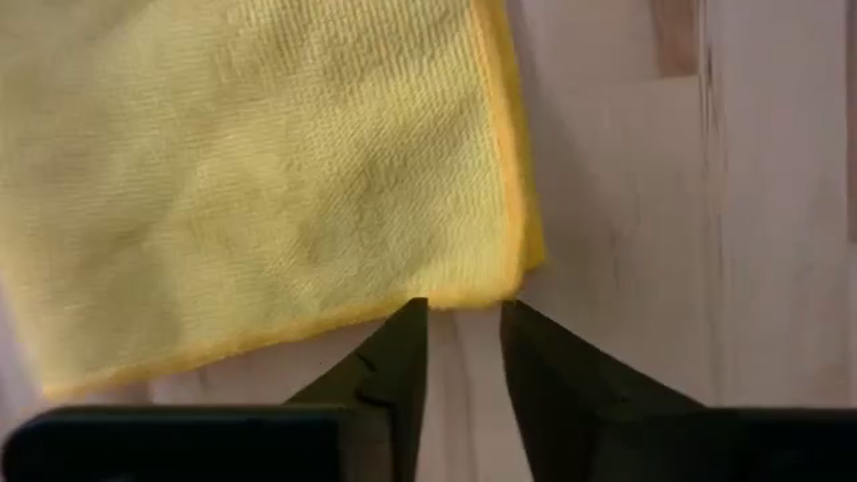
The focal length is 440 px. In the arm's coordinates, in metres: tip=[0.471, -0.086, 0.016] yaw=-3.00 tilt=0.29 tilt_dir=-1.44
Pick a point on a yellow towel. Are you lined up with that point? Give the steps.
Yellow towel: at (263, 147)
Where the gripper would land: (468, 310)
Gap right in the picture ~ -0.055 m
Gap up in the picture ~ 0.045 m
Picture right, in the arm's axes = (cos(yaw), sin(yaw)) = (cos(-3.00), sin(-3.00)) = (-0.990, -0.141)
Picture up, in the arm's axes = (-sin(yaw), cos(yaw)) = (0.141, -0.990)
Move = gap right * picture right + gap up * picture up = -0.055 * (-0.990, -0.141) + 0.045 * (0.141, -0.990) = (0.061, -0.037) m
New position = tip + move = (0.471, -0.086) + (0.061, -0.037) = (0.532, -0.123) m
Distance to move = sqrt(0.061**2 + (-0.037)**2) = 0.071 m
Lined up (within 0.02 m)? 0.071 >= 0.02, so no
